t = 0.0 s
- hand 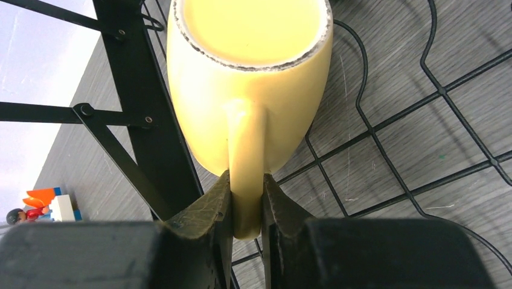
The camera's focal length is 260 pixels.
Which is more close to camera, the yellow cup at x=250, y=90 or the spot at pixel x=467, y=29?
The yellow cup at x=250, y=90.
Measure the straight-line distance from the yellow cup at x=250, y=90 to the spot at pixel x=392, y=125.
104 mm.
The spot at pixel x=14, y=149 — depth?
530 mm.
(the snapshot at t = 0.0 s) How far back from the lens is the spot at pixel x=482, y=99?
129 mm.
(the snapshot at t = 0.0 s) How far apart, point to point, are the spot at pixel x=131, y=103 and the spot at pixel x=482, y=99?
228 mm.
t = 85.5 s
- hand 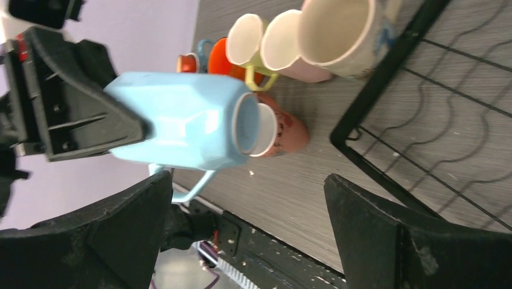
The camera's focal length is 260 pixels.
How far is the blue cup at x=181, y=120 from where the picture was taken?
169 mm.
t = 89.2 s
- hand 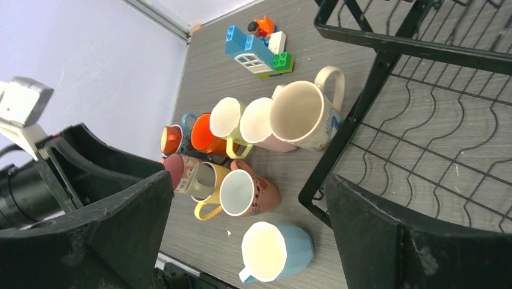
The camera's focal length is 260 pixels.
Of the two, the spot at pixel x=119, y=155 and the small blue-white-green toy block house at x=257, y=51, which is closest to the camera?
The spot at pixel x=119, y=155.
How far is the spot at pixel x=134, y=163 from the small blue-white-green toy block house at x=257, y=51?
320 mm.
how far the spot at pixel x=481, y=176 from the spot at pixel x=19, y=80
510 mm.
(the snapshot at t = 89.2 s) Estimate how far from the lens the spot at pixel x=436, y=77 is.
388 mm.
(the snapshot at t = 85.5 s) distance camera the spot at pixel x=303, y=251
438 mm.
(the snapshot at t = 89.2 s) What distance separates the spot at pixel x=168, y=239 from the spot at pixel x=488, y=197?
675 mm.
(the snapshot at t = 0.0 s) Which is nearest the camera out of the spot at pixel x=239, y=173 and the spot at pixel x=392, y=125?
The spot at pixel x=239, y=173.
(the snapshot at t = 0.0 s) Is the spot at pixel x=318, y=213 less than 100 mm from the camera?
No.
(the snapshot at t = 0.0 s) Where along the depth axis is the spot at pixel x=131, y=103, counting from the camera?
209 mm.
